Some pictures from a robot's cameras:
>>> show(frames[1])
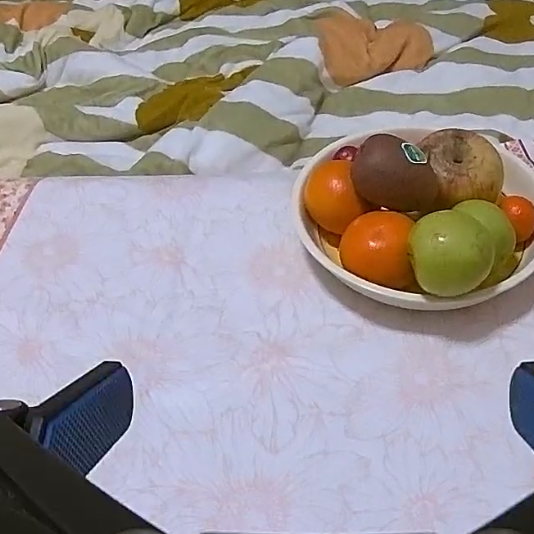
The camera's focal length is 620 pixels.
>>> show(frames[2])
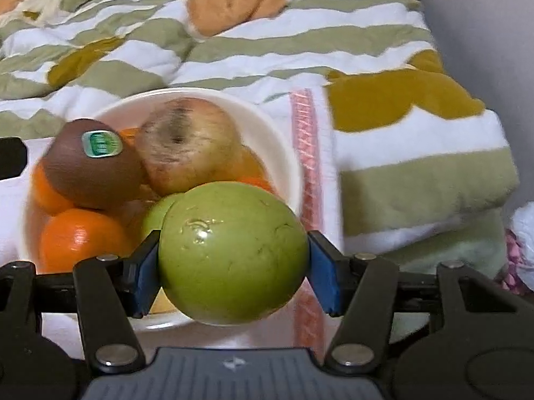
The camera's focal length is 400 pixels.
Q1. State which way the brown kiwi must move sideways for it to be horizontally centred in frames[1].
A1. Left

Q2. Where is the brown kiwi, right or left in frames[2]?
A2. Left

